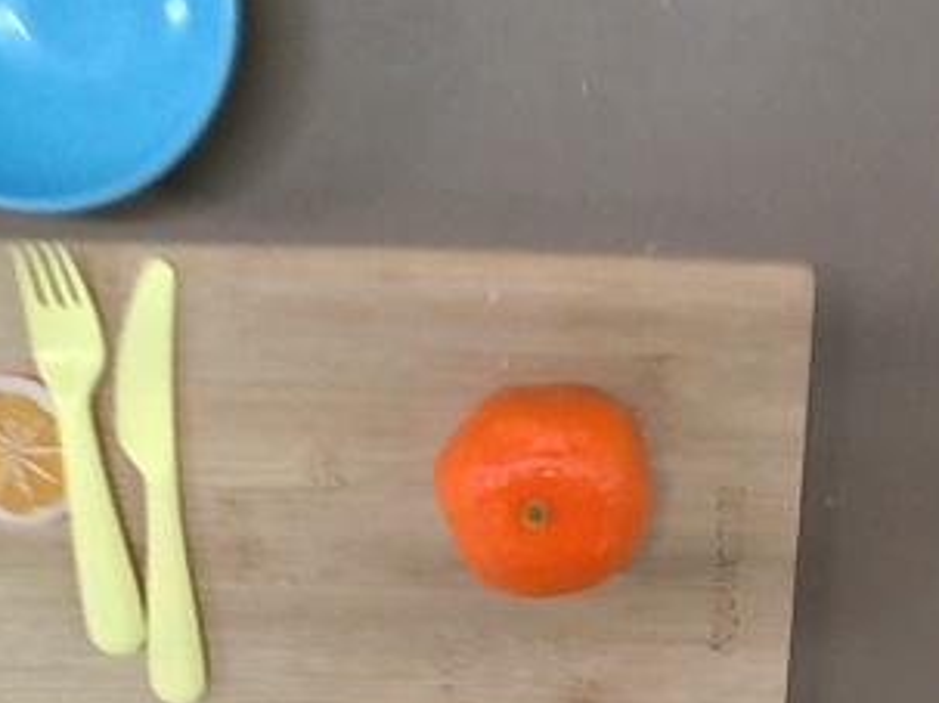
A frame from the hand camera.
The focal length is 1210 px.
if the fingers only open to 48 mm, is the orange seen at x=546, y=484 narrow enough for them? Format: JSON
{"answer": false}
what's the camera-frame offset from the orange seen at x=546, y=484 to the cutting board seen at x=407, y=698 (left/right, up/down, forward/back)? Report lengths in millimeters. Use signs: + is right and down and forward. Format: JSON
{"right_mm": -62, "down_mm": 87, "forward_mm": 85}
